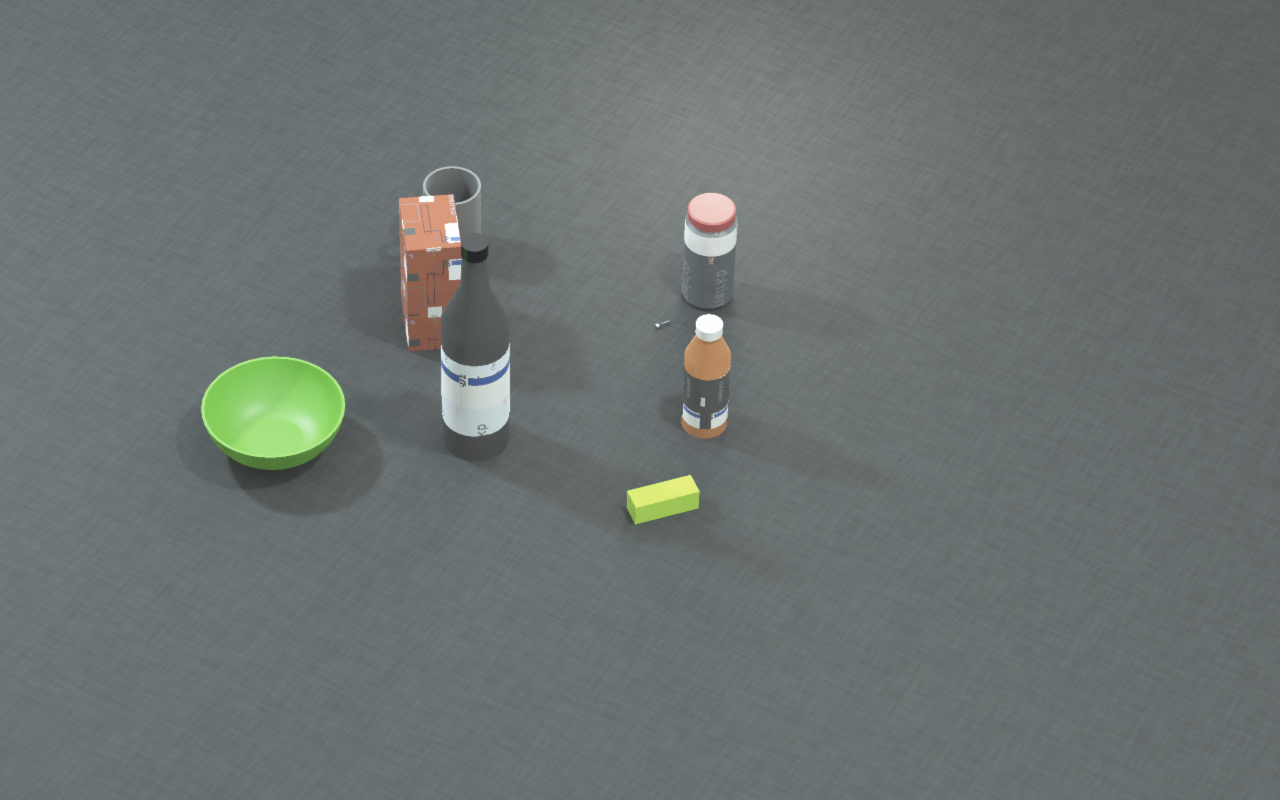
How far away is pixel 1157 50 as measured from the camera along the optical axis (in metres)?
4.832

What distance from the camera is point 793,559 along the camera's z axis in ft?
13.723

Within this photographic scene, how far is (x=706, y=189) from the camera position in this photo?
4618mm

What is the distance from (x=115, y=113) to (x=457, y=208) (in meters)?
0.521

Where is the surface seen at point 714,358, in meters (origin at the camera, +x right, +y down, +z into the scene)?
(0.084, -0.047, 4.233)

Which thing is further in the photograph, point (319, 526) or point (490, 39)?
point (490, 39)

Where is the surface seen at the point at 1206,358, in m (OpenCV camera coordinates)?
(0.665, -0.049, 4.429)

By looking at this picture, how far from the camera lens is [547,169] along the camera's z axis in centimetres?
463.7

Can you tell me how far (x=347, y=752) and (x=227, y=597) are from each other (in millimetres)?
260

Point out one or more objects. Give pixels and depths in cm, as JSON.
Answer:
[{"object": "bowl", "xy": [273, 412], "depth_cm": 431.7}, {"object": "jar", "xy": [709, 251], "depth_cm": 439.4}]

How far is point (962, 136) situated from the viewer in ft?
15.425

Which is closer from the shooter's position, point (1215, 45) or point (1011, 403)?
point (1011, 403)

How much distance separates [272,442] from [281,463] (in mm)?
83

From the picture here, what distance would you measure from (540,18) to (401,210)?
0.594m

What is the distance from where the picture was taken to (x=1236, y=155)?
4.689 meters

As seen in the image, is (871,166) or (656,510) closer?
(656,510)

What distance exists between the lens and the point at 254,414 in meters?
4.312

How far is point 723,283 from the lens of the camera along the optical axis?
443.7 centimetres
